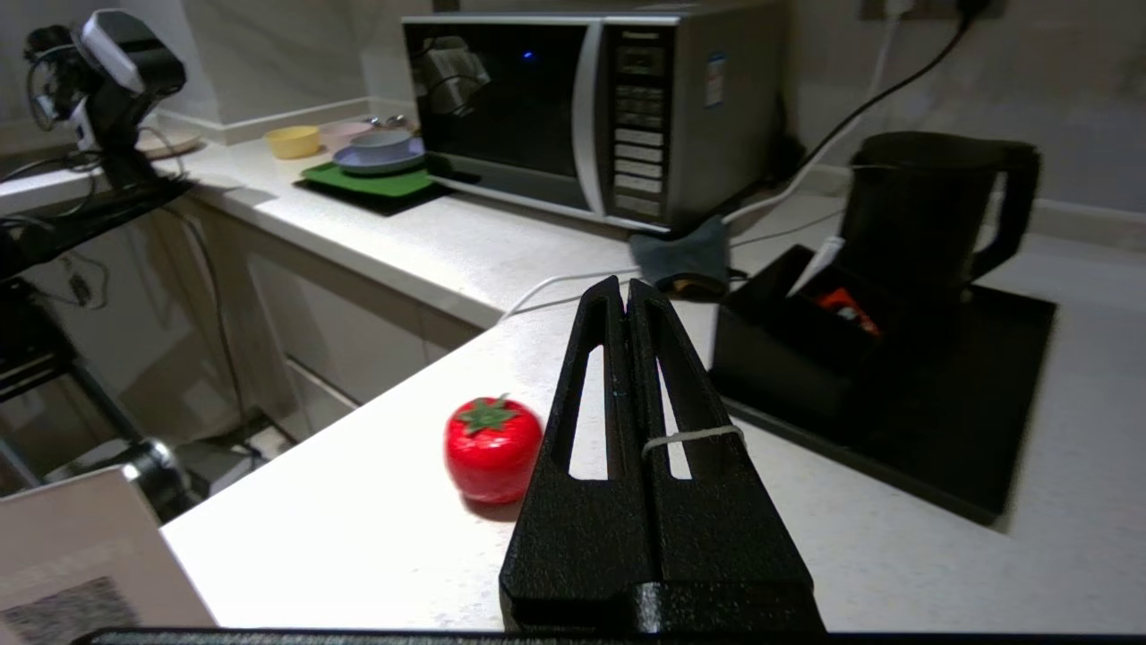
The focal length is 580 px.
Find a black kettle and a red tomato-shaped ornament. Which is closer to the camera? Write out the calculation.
Black kettle: at (925, 173), depth ≈ 50.2 cm
Red tomato-shaped ornament: at (491, 428), depth ≈ 41.4 cm
Comparison: 41.4 < 50.2
Closer: red tomato-shaped ornament
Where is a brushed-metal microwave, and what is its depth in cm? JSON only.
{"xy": [598, 110], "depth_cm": 71.5}
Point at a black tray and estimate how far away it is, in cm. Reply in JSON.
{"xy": [925, 428], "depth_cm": 48.1}
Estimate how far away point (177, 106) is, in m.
1.424
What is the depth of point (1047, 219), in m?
0.789
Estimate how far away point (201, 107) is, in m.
1.350
